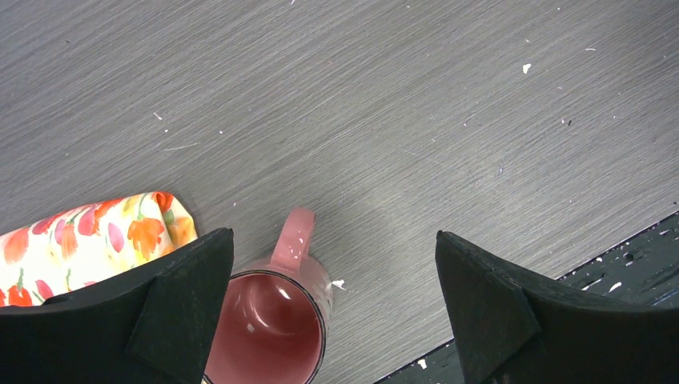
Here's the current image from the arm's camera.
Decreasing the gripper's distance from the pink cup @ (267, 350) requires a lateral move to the left.
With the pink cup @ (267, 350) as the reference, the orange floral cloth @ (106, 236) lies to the left in the picture.
